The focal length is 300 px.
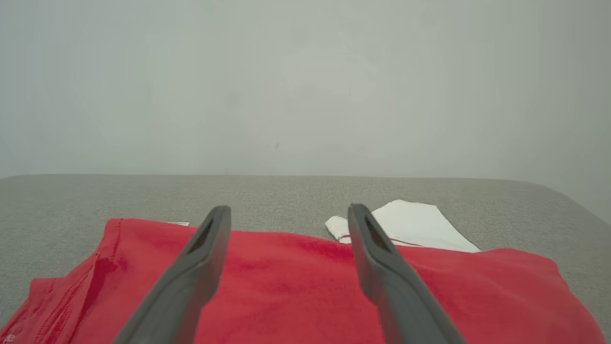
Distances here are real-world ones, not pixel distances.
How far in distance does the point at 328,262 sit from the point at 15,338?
25.5 centimetres

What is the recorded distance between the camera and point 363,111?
24.17 inches

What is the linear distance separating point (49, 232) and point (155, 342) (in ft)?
1.291

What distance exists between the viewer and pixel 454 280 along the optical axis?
0.209 m

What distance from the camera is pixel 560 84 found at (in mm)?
564

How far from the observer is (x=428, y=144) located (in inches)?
24.54

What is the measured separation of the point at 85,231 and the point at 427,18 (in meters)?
0.621

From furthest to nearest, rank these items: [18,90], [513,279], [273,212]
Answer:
1. [18,90]
2. [273,212]
3. [513,279]

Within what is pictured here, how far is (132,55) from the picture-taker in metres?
0.620

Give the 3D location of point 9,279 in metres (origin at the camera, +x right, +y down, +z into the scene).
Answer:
(-0.294, 0.105, 0.267)

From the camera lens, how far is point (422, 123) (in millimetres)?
612

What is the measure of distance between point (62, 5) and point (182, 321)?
0.791 m

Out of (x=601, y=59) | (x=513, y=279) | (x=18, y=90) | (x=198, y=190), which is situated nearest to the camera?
(x=513, y=279)

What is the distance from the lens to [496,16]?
1.773 feet

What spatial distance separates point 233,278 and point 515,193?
431 millimetres

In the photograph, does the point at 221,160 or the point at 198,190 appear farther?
the point at 221,160

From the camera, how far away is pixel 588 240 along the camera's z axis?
0.326 meters

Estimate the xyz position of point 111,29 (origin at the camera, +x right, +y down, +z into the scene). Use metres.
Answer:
(-0.386, -0.283, 0.607)

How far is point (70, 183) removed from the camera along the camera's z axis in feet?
1.580

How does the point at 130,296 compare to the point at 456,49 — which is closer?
the point at 130,296

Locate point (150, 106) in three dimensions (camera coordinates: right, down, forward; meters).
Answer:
(-0.335, -0.142, 0.652)

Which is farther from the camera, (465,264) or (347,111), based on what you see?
(347,111)

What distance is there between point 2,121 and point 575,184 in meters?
1.324
